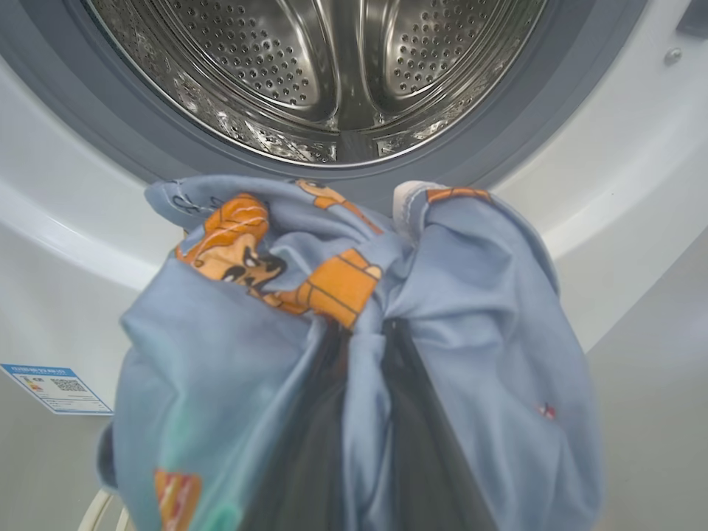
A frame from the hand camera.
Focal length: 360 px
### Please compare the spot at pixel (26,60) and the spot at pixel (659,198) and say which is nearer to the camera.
the spot at pixel (26,60)

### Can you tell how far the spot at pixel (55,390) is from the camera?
about 0.375 m

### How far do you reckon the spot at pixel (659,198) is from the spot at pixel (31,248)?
about 0.409 m

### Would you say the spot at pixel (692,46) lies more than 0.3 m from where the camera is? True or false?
false

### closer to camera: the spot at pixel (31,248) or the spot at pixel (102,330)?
the spot at pixel (31,248)

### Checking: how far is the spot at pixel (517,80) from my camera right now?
about 0.213 m

